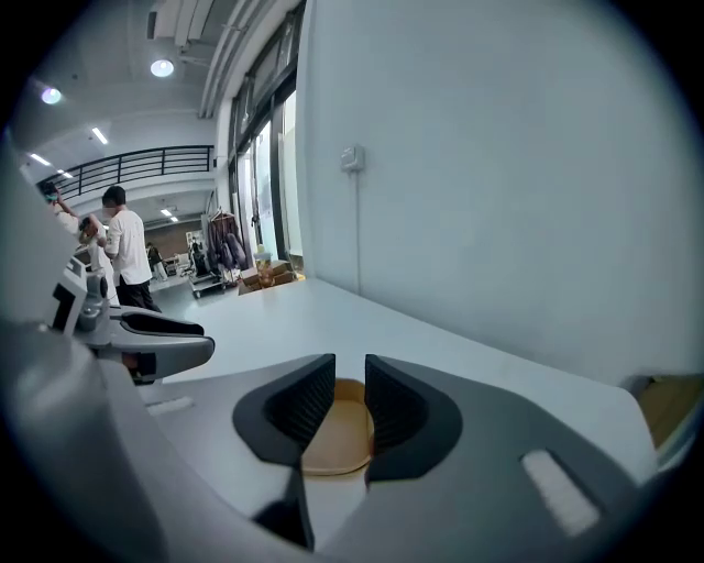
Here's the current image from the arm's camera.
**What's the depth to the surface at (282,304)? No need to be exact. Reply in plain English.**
I'd say 58 cm.

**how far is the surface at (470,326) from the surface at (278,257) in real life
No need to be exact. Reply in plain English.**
Roughly 183 cm in a straight line.

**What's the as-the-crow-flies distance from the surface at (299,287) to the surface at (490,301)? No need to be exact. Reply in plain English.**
I get 71 cm.

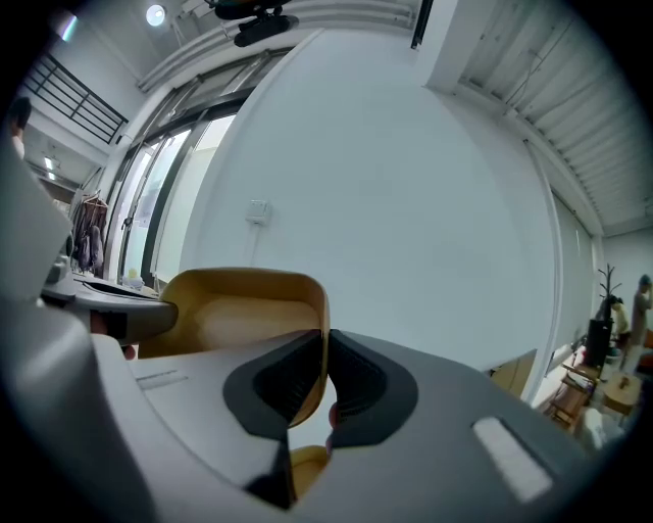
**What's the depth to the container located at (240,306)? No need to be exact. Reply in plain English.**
I'd say 14 cm.

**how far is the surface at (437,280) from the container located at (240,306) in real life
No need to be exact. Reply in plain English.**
Roughly 61 cm in a straight line.

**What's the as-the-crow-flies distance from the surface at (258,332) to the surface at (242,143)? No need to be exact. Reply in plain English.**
I get 88 cm.

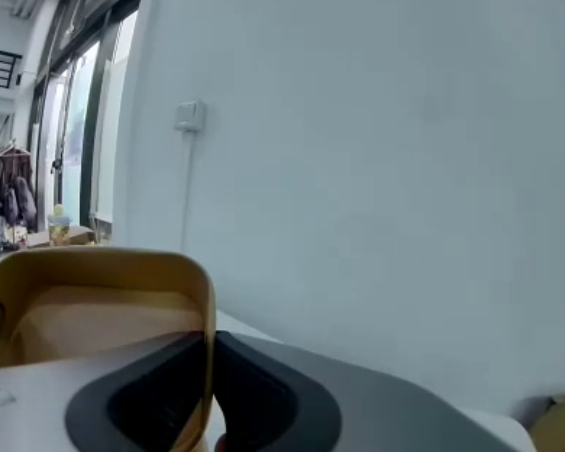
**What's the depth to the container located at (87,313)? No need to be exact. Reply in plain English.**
I'd say 10 cm.

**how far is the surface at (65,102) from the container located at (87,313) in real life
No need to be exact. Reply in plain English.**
Roughly 267 cm in a straight line.

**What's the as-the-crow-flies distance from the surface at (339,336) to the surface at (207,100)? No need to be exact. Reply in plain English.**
I get 69 cm.

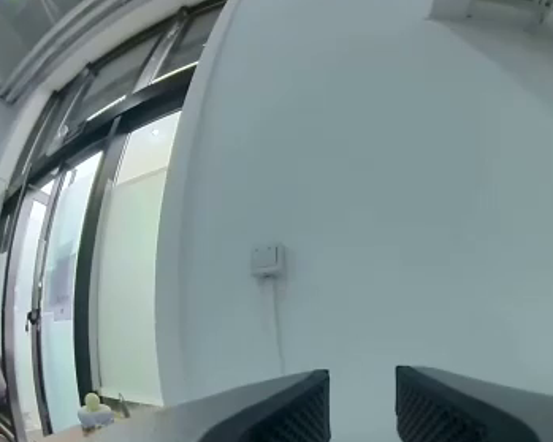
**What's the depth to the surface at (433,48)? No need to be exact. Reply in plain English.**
I'd say 77 cm.

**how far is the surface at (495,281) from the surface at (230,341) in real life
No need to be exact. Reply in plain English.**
Roughly 72 cm in a straight line.

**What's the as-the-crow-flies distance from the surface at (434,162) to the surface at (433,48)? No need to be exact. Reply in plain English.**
I get 63 cm.

